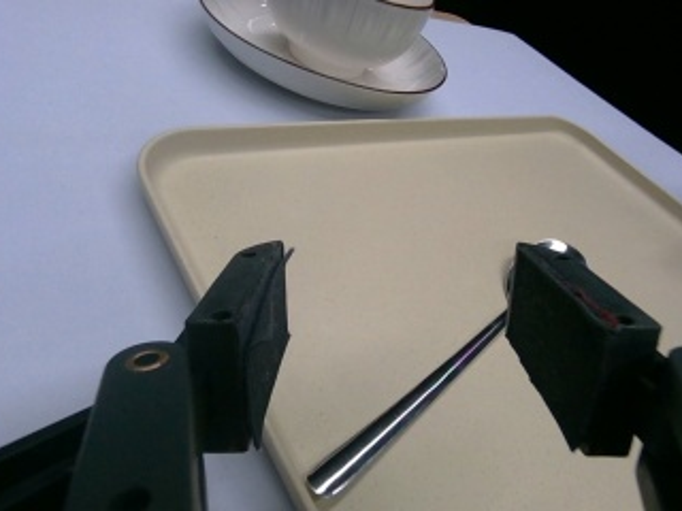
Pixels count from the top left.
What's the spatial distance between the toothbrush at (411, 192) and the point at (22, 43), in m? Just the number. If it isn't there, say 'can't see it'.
can't see it
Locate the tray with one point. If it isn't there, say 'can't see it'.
(382, 182)
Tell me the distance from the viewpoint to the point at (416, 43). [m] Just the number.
0.375
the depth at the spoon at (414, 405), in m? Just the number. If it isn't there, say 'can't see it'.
0.170
